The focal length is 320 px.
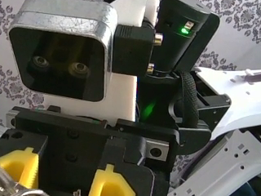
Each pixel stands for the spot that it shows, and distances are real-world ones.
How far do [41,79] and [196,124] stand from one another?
154 millimetres

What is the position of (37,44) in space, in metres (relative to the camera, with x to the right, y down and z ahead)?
(-0.039, -0.023, 0.132)

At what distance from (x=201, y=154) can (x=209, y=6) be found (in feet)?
1.336

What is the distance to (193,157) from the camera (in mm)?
928

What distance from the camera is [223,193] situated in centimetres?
51.5

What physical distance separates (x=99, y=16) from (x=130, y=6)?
0.064ft

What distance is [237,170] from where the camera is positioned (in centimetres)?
49.5

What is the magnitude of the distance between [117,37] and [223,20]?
65.4 cm

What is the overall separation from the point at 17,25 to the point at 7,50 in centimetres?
59.1

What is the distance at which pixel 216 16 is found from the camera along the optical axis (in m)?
0.236

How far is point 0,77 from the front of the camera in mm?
698

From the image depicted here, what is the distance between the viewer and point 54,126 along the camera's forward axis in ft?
0.538

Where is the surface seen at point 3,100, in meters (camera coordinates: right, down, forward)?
(-0.302, 0.006, 0.731)

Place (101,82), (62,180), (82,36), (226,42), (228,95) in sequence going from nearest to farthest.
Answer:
(82,36) → (101,82) → (62,180) → (228,95) → (226,42)

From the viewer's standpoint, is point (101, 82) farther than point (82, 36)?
Yes

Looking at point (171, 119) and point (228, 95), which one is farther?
point (228, 95)

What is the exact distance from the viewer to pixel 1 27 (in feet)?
2.106

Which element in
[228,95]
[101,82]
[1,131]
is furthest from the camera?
[1,131]

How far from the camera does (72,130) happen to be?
164 mm

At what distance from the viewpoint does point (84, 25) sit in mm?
126

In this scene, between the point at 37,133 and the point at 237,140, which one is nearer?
the point at 37,133

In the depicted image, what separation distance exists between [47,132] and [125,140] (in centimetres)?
4.1

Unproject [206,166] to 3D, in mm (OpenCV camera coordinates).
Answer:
(116, 106, 522)
